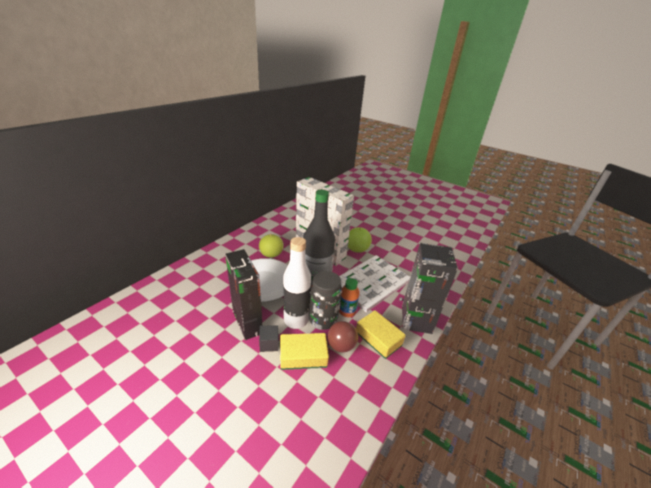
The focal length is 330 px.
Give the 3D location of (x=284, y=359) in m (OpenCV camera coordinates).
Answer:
(-0.083, 0.235, 0.661)

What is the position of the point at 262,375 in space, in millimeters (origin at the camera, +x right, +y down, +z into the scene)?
(-129, 269, 668)

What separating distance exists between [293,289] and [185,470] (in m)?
0.356

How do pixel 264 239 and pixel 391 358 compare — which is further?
pixel 264 239

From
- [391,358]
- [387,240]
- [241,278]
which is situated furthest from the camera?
[387,240]

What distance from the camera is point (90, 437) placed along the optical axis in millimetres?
551

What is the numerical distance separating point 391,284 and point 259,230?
1.578 ft

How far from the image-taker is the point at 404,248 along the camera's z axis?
1080 mm

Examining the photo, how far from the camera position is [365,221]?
1.207 meters

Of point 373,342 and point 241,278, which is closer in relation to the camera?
point 241,278

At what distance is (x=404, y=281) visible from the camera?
36.36 inches

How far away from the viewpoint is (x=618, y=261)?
1.566m

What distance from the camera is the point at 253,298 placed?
0.677 metres

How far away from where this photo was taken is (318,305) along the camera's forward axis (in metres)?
0.727

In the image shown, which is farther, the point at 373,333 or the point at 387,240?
the point at 387,240

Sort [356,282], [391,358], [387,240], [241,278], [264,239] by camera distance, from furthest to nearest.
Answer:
[387,240] → [264,239] → [356,282] → [391,358] → [241,278]

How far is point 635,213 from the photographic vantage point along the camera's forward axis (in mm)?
1485

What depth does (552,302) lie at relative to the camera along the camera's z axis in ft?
6.507

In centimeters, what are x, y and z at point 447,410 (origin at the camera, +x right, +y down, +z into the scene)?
(51.4, 70.3, 137.8)

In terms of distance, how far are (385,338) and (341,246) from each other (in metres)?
0.322

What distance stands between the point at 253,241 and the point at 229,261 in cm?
38.1

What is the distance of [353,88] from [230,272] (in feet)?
3.951

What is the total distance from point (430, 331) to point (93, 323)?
78.3cm
